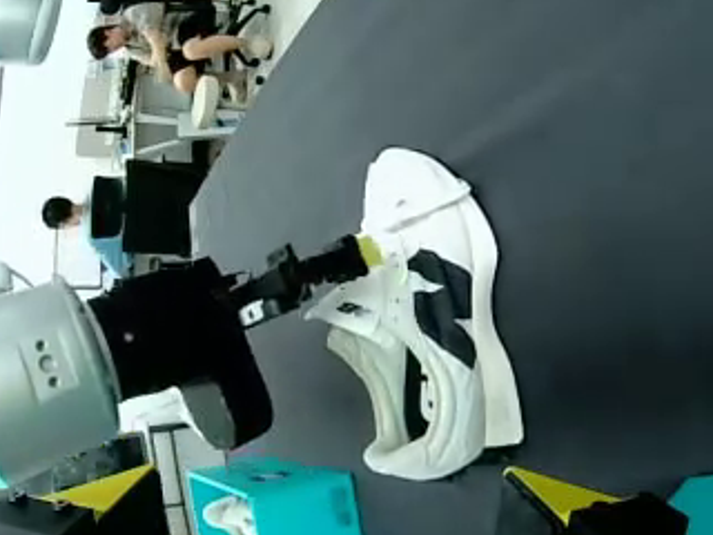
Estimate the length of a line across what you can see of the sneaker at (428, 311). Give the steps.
Real size ≈ 12.9 cm
Endpoints: (332, 325), (491, 303)
Size in pixels = √((491 - 332)² + (325 - 303)²) = 161 px
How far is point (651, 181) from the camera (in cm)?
25.0
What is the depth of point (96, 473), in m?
2.423
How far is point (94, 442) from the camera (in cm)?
21.1
